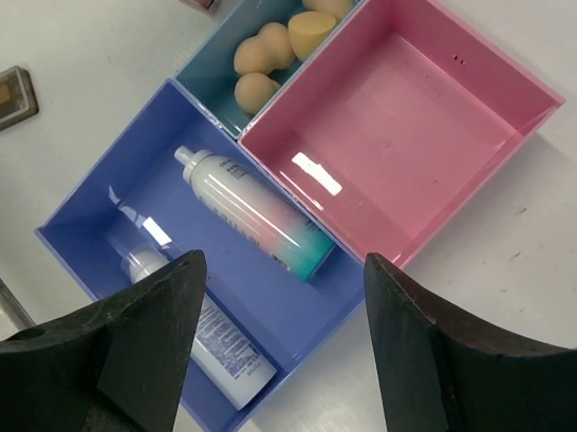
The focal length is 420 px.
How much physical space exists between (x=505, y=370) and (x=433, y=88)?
1.107 ft

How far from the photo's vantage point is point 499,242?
331 millimetres

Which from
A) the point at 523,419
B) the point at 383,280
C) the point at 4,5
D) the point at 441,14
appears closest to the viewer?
the point at 523,419

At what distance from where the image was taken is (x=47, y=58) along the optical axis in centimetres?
43.1

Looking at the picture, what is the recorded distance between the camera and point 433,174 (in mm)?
341

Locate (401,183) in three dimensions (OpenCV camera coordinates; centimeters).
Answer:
(9.4, -2.8, 34.6)

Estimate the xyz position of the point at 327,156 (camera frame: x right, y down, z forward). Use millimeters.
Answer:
(34, -51, 360)

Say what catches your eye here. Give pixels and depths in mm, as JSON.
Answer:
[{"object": "gradient bottle", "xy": [247, 212], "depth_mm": 328}]

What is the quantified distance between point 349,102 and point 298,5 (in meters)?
0.10

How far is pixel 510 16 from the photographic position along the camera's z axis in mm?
337

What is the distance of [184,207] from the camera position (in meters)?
0.39

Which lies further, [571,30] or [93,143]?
[93,143]

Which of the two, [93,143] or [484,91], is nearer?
[484,91]

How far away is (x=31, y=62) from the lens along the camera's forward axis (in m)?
0.43

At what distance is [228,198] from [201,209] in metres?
0.06

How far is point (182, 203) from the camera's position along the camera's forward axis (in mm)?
387

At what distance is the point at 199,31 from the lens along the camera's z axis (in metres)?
0.40

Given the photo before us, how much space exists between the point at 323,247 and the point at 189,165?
131 millimetres
